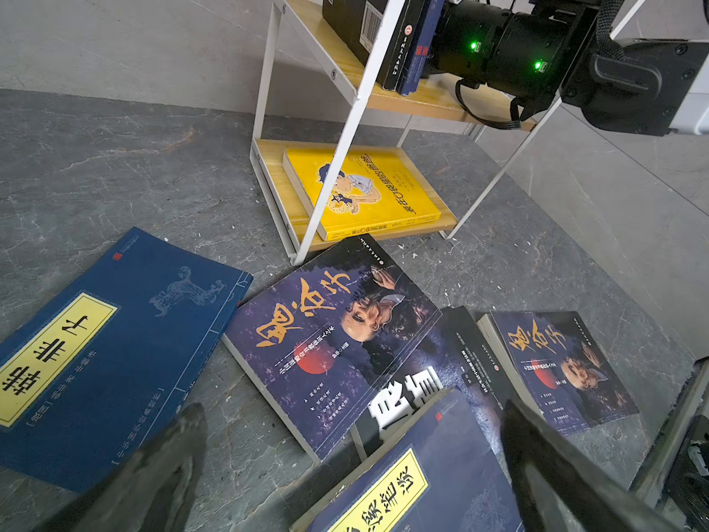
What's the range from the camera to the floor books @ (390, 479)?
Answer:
About 24.2 centimetres.
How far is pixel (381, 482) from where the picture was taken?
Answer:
Maybe 23.7 centimetres.
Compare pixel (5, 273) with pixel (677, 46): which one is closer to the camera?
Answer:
Pixel (677, 46) is nearer.
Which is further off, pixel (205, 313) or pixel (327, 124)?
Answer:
Pixel (327, 124) is further.
